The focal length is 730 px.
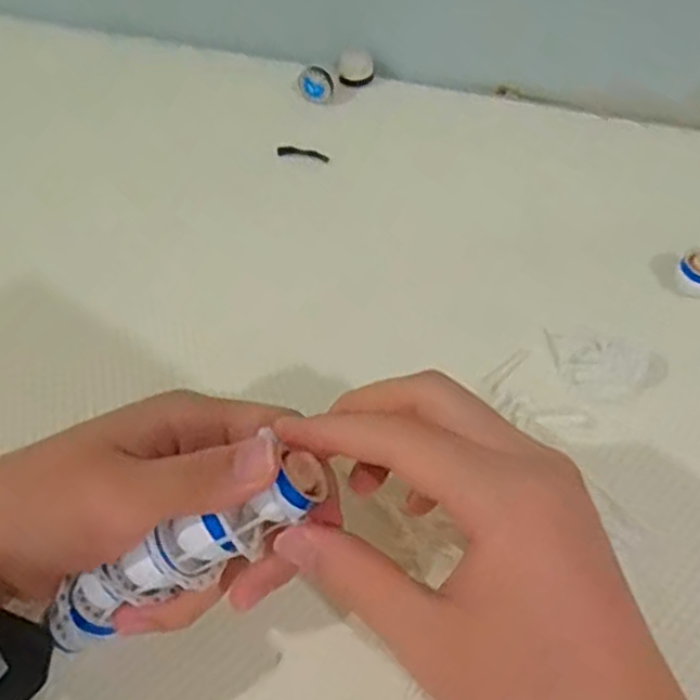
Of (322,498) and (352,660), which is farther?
(352,660)

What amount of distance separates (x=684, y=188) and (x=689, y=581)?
0.29m

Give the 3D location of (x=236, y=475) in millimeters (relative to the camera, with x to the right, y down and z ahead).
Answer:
(-38, 42, 244)

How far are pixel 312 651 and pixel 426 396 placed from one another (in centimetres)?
14.9

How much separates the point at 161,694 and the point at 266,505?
125 millimetres

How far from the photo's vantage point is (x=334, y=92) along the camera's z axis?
555mm

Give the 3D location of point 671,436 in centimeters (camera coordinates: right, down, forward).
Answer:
(17.2, 4.6, 39.1)

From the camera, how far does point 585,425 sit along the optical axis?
15.37 inches

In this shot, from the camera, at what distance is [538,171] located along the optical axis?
54.2 cm

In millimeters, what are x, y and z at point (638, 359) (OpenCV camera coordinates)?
(159, 5, 403)

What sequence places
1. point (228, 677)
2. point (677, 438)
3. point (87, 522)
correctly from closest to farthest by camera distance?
point (87, 522) < point (228, 677) < point (677, 438)

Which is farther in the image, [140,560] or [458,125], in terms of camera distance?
[458,125]

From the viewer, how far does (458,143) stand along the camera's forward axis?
1.828 ft

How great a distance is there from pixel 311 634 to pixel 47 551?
132 millimetres

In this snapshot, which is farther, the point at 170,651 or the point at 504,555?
the point at 170,651

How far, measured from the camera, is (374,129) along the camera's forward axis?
56.2cm

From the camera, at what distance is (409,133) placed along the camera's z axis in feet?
1.85

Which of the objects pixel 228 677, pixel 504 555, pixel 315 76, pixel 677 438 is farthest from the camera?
pixel 315 76

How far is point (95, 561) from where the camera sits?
10.23 inches

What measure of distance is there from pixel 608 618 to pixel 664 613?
15.3 cm

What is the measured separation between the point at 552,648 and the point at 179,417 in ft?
0.50

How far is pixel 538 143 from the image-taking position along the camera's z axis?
1.791ft

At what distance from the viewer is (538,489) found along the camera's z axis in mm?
219
